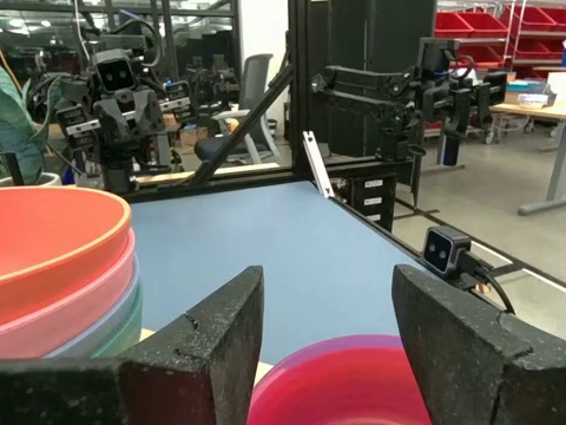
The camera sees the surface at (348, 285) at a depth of 45.2 cm.
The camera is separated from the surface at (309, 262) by 50.5 cm.
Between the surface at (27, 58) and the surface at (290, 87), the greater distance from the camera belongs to the surface at (27, 58).
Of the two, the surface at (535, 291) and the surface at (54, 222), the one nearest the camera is the surface at (54, 222).
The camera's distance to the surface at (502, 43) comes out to 386.1 cm.
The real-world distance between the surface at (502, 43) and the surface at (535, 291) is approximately 309.7 cm.
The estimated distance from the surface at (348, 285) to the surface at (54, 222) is 31.2 cm.
